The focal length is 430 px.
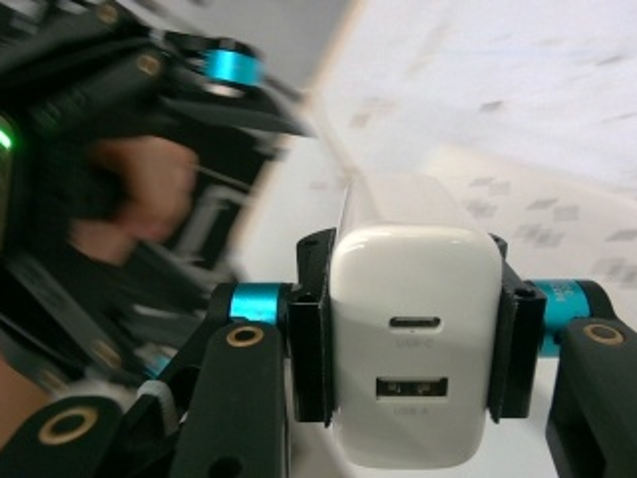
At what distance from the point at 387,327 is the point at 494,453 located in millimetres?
163

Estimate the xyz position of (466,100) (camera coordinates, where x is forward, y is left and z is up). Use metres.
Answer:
(0.301, -0.106, 0.099)

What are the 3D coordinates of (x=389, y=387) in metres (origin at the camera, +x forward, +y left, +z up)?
(0.082, -0.014, -0.029)

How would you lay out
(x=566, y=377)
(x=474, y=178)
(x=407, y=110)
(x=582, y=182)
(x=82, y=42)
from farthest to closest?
(x=407, y=110) → (x=474, y=178) → (x=582, y=182) → (x=82, y=42) → (x=566, y=377)

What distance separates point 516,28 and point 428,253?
28.5 cm

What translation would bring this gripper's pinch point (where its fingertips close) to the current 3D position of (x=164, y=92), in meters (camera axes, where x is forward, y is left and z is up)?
(0.040, 0.070, 0.056)

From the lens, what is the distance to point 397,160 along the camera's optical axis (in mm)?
342

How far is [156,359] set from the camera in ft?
0.492

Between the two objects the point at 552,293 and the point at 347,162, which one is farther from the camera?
the point at 347,162

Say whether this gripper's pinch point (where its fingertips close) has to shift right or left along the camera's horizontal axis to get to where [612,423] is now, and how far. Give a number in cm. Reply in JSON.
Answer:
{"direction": "right", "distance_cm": 2.0}

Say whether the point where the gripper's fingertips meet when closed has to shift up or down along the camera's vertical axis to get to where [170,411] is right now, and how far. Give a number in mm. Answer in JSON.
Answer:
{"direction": "down", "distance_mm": 21}

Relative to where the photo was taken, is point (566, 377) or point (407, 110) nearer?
point (566, 377)

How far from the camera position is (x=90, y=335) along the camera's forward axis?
0.498 ft

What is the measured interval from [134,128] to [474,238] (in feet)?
0.432

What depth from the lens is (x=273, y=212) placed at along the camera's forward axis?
48.9 centimetres

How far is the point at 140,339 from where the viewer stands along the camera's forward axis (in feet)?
0.498

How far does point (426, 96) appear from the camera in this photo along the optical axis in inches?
13.40

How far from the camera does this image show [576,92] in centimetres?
23.1

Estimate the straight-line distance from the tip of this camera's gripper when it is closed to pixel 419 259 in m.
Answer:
0.037

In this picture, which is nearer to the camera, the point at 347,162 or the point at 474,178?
the point at 474,178

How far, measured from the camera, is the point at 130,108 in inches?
6.05

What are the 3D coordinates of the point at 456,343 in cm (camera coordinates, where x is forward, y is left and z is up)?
(7.8, -2.6, -1.9)

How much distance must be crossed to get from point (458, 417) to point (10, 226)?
15.5cm

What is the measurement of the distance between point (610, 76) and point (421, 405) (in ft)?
0.740

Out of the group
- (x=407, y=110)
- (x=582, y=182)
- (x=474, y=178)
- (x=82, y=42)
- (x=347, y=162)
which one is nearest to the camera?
(x=82, y=42)

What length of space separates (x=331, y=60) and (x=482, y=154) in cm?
30.7

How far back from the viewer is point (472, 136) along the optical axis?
11.19 inches
